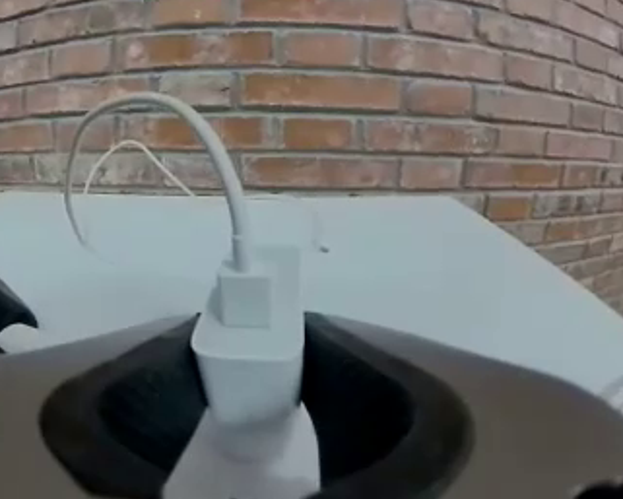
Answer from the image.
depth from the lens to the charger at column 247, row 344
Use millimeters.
98 mm
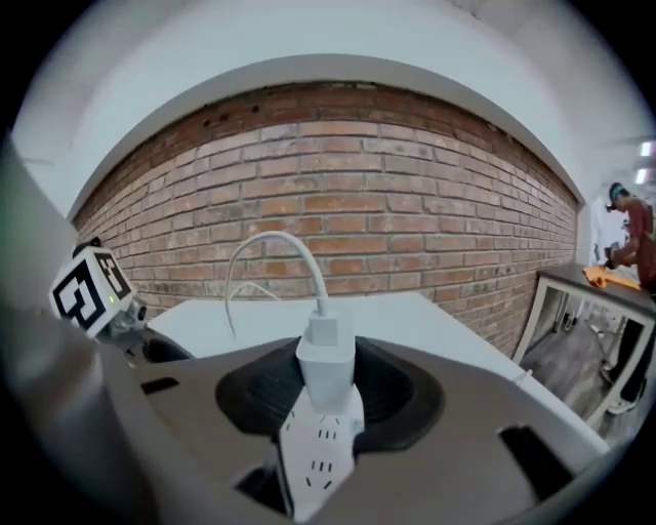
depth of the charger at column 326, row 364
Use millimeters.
83 mm
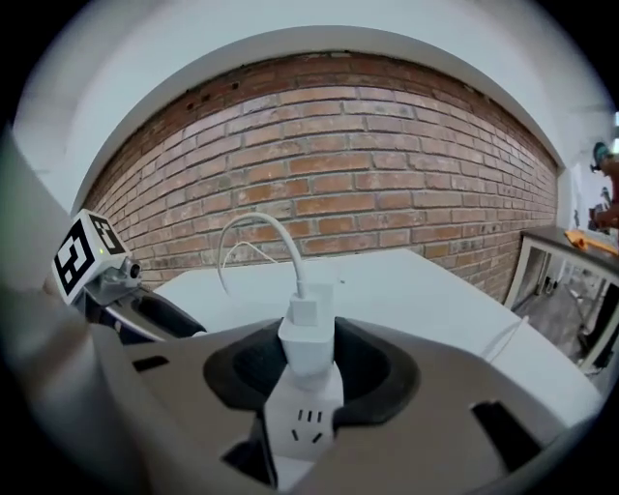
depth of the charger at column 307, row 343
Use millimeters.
78 mm
